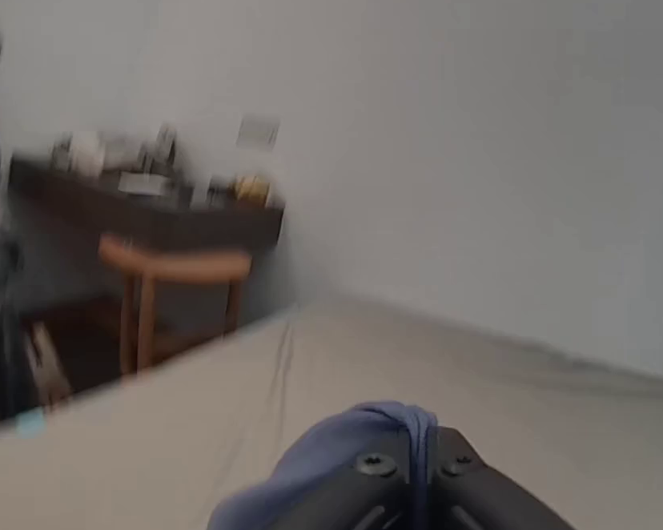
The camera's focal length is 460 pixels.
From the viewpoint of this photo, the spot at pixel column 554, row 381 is 1099 mm away.
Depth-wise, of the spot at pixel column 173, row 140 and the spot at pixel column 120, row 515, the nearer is the spot at pixel column 120, row 515.
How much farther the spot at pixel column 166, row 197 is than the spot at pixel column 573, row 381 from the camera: 193 mm.
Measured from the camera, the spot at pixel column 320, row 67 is 1567 mm away.
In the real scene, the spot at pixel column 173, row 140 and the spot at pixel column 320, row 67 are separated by 637 mm, point to point.
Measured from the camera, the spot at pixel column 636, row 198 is 1169 mm away.
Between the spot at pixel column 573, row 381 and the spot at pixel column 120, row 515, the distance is 1128 mm.
